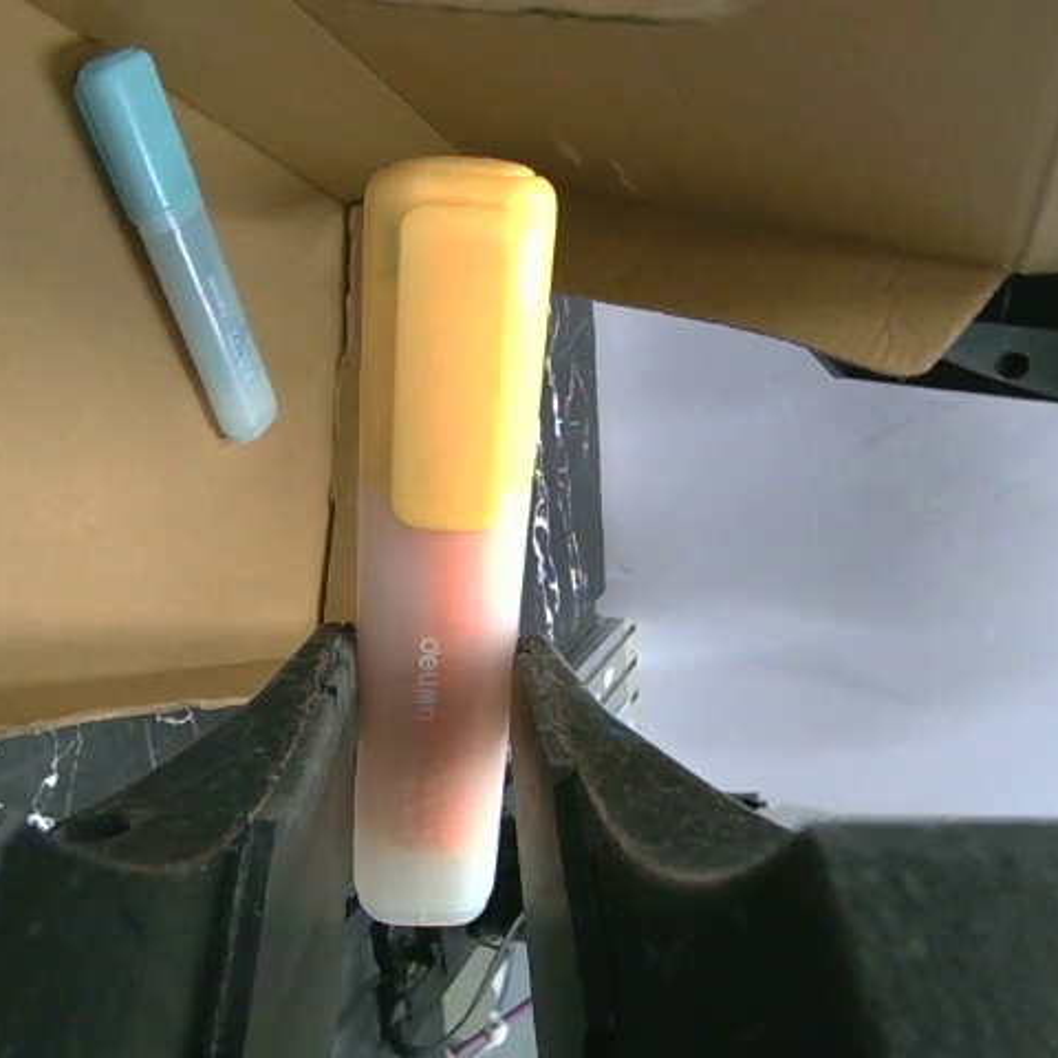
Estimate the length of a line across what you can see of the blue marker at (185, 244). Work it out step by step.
Real size ≈ 2.1 cm
Edge pixels: (148, 258), (214, 234)
Apparent size = √((214 − 148)² + (258 − 234)²) = 70 px
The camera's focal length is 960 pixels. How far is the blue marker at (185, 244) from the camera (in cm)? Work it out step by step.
Depth = focal length × real size / apparent size = 960 × 2.1 / 70 = 28.8 cm
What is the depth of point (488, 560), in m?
0.127
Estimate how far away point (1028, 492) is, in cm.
60.1
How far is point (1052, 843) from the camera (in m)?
0.033
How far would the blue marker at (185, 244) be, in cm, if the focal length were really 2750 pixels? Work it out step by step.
Depth = focal length × real size / apparent size = 2750 × 2.1 / 70 = 82.5 cm
